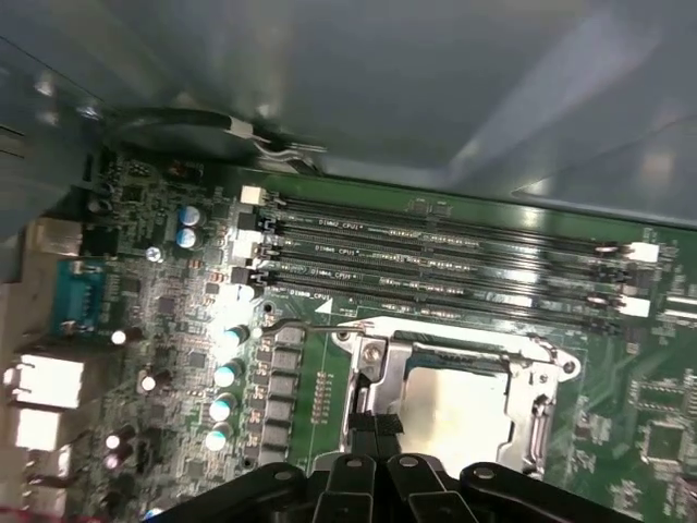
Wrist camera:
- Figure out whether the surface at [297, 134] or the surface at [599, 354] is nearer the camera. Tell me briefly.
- It's the surface at [297, 134].
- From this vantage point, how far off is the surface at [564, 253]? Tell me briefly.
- 0.176 m, roughly.
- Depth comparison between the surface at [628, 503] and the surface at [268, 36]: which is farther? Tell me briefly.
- It would be the surface at [628, 503].
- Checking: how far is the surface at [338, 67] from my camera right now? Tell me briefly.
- Approximately 0.086 m.
